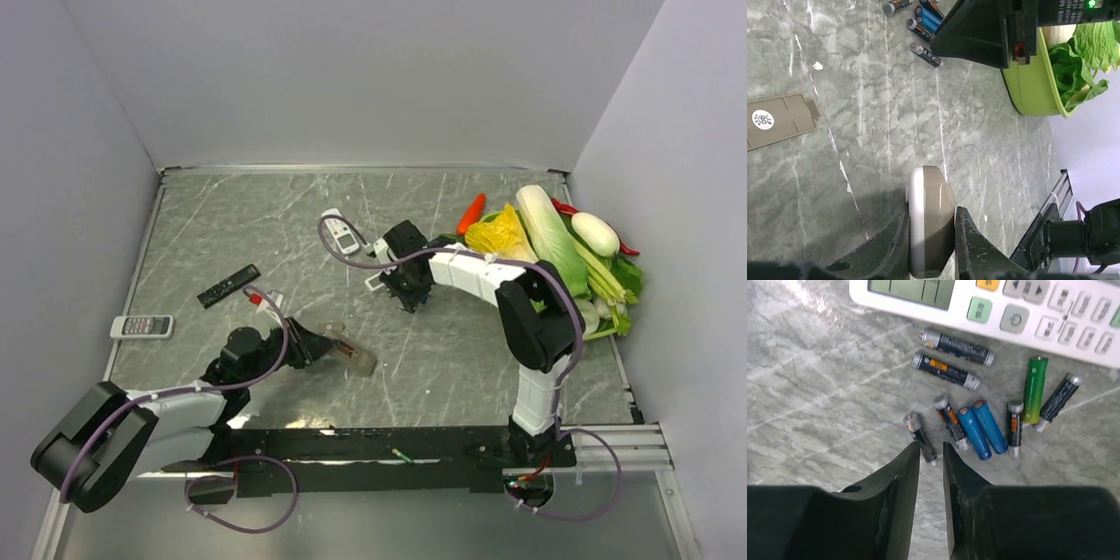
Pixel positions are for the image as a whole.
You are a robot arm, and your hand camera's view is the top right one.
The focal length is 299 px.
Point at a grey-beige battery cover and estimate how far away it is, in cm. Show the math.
Pixel: (760, 122)
Endpoints: (760, 100), (769, 144)
Apparent span = sqrt((769 - 760)**2 + (144 - 100)**2) = 45 px
Actual span ~ 2.5 cm
Distance from the camera = focal length * actual span / apparent span = 299 * 2.5 / 45 = 16.6 cm
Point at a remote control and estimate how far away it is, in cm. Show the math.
Pixel: (929, 221)
Endpoints: (928, 165), (934, 277)
Apparent span = sqrt((934 - 928)**2 + (277 - 165)**2) = 112 px
Actual span ~ 4.7 cm
Distance from the camera = focal length * actual span / apparent span = 299 * 4.7 / 112 = 12.5 cm
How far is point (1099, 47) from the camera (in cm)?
48.2
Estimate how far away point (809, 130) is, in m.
0.183
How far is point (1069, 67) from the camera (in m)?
0.457
